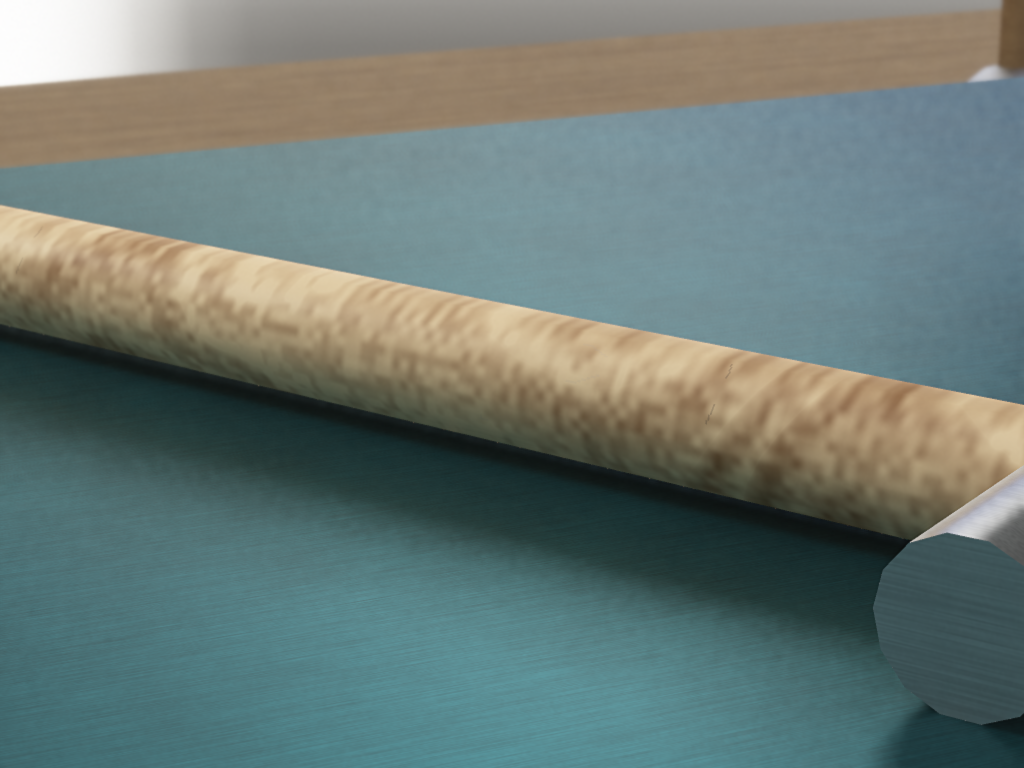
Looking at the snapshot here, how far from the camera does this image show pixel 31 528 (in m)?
0.376

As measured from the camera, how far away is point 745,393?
371 millimetres

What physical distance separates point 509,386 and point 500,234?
170 mm

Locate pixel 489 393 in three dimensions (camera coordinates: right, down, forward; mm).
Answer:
(-4, 2, 398)

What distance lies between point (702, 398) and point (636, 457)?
0.056 ft

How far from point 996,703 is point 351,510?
123mm

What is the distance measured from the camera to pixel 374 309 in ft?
1.362

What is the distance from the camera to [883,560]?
1.184 ft

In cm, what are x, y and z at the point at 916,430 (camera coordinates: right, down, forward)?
(6.3, 0.7, 35.3)

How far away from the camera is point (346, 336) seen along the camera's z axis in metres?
0.415

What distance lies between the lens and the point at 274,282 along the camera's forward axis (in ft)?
1.411

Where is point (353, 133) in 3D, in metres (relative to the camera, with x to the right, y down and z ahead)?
(-0.298, -0.470, 4.282)

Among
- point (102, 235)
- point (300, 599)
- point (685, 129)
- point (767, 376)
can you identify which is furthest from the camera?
point (685, 129)

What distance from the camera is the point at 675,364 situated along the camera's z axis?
380 mm

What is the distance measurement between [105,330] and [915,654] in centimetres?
20.4

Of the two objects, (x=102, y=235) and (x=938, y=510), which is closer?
(x=938, y=510)

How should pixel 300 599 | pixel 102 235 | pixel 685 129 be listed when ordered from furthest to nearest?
pixel 685 129, pixel 102 235, pixel 300 599

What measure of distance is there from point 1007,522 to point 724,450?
0.244ft

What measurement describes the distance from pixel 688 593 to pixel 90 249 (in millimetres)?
166

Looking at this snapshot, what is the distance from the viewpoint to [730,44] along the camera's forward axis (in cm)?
520.5

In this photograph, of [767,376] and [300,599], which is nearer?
[300,599]

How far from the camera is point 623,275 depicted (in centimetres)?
52.4

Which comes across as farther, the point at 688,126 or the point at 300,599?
the point at 688,126
